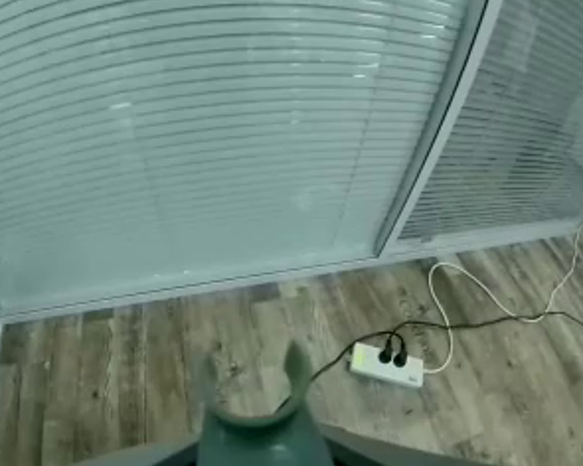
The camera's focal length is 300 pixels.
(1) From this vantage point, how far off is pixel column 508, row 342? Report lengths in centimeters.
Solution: 88.0
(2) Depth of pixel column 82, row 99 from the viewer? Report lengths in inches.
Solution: 17.2
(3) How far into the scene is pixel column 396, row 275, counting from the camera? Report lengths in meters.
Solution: 1.021
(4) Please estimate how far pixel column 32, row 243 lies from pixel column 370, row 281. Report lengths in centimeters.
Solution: 100.7
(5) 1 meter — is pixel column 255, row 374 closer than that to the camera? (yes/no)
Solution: Yes.
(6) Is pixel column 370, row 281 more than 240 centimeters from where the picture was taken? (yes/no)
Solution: No.
